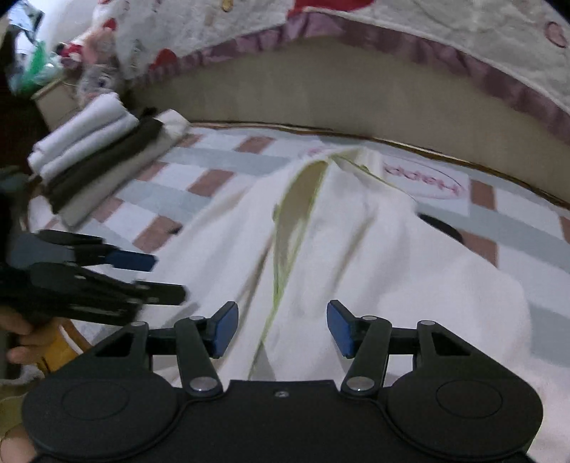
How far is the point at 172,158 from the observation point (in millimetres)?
542

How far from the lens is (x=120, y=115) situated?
1.479 ft

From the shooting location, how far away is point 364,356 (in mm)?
69

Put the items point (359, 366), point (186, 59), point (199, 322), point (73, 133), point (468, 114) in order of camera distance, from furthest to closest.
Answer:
point (186, 59), point (73, 133), point (468, 114), point (199, 322), point (359, 366)

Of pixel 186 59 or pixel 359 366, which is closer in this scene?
pixel 359 366

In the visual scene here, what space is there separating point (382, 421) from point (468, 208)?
0.36 m

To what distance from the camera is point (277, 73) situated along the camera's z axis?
45.1 cm

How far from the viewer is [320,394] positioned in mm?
55

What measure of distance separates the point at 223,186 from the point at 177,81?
45.2cm

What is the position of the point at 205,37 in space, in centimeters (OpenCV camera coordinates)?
(-17.1, -48.4, 44.6)

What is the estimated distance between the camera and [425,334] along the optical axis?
7.9cm

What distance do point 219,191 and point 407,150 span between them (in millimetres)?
330

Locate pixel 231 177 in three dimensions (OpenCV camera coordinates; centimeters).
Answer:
(-8.2, -12.2, 43.1)

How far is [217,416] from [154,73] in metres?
0.88

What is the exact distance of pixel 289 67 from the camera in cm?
42.8

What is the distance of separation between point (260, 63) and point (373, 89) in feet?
0.78

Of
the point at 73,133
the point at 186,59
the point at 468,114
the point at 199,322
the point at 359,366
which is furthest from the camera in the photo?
the point at 186,59

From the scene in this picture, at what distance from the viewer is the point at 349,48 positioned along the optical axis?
0.34 meters

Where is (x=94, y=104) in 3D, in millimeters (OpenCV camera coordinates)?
(-412, -325, 417)

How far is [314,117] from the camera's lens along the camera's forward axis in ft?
1.60

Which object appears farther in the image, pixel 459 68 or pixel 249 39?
pixel 249 39

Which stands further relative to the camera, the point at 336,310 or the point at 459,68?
the point at 459,68

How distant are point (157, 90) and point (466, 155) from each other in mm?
838
